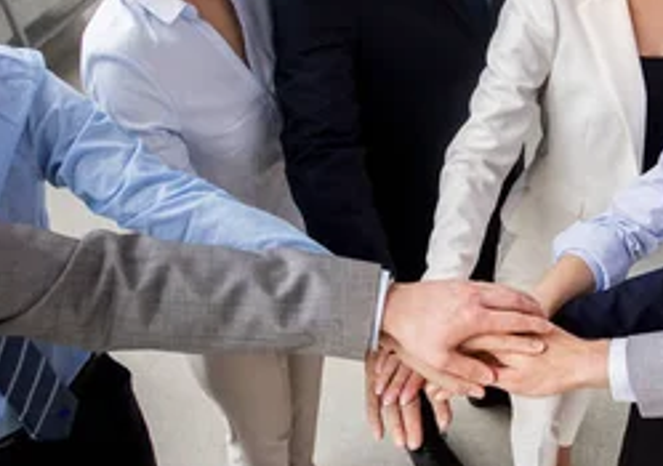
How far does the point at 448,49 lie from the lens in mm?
1634

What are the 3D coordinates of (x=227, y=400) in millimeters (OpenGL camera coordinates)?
(-212, -366, -1754)

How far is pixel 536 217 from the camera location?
182 centimetres

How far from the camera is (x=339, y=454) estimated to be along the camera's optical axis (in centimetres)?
239

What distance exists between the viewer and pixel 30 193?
1363mm

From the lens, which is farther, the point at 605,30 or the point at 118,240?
the point at 605,30

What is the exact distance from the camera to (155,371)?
9.03 feet

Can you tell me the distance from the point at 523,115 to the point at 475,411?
46.5 inches

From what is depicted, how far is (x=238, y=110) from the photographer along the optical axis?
5.36 ft

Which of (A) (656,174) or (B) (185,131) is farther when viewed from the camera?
(B) (185,131)

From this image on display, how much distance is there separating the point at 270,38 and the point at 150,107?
1.10 feet

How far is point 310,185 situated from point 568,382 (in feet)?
2.23

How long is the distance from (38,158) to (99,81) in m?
0.22

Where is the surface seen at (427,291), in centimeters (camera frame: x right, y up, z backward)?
(16, -10, -127)

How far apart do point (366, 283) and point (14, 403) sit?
1.96 feet

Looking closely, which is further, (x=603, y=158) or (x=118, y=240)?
(x=603, y=158)

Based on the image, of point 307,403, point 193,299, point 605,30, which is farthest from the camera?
point 307,403

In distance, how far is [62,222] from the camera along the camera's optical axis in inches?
135

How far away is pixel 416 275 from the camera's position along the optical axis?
2.06 meters

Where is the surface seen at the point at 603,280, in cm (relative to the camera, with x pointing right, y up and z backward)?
(49, -9, -132)

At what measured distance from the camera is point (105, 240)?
119 cm

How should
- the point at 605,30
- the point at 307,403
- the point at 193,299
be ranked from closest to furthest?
the point at 193,299
the point at 605,30
the point at 307,403

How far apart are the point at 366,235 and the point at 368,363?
0.31m
